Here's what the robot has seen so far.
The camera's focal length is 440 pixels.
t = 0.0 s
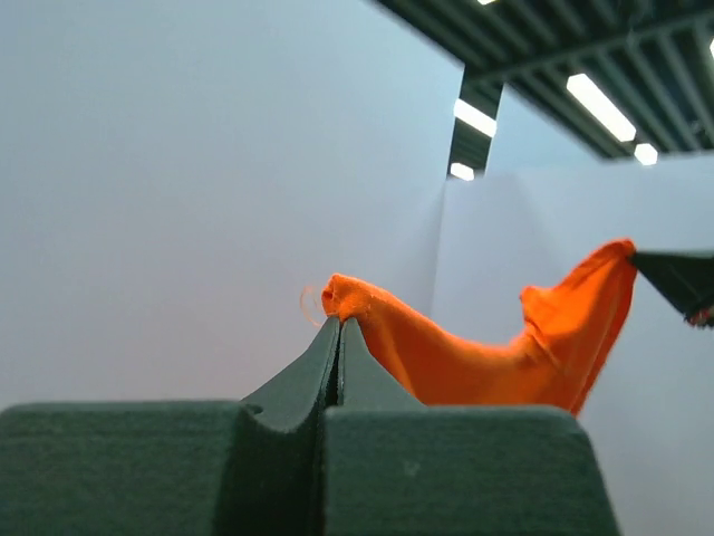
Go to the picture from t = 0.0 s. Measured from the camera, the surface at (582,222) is 34 in away.
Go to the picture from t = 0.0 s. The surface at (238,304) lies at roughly 28 in from the camera.
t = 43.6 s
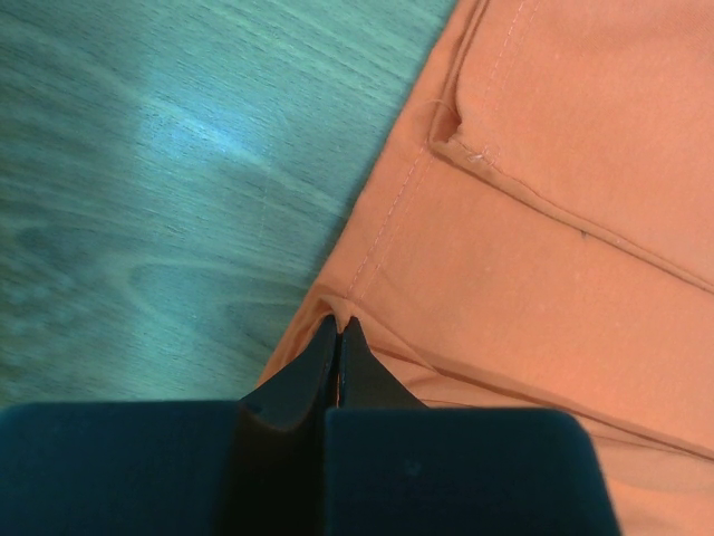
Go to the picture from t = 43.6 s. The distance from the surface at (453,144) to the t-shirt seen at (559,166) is 2 in.
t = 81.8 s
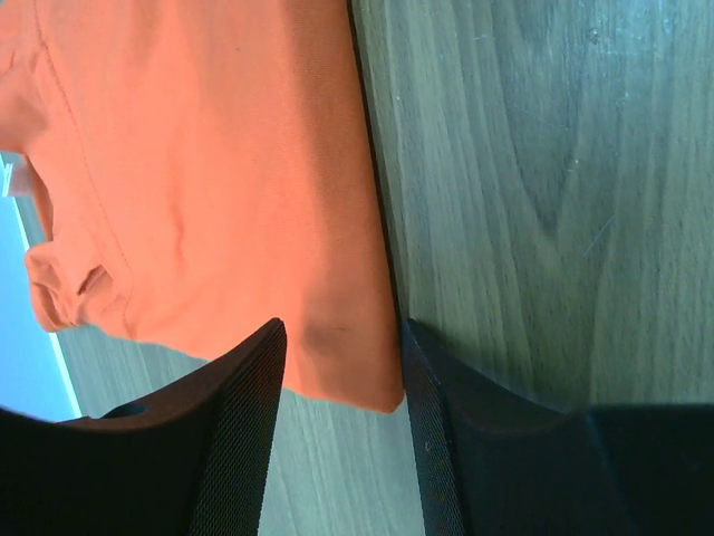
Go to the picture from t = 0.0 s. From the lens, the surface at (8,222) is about 19 in away.
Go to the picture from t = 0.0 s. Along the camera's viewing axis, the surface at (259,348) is 29 in out.
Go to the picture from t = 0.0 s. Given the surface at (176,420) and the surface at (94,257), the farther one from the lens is the surface at (94,257).
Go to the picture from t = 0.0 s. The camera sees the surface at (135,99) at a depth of 22 in.
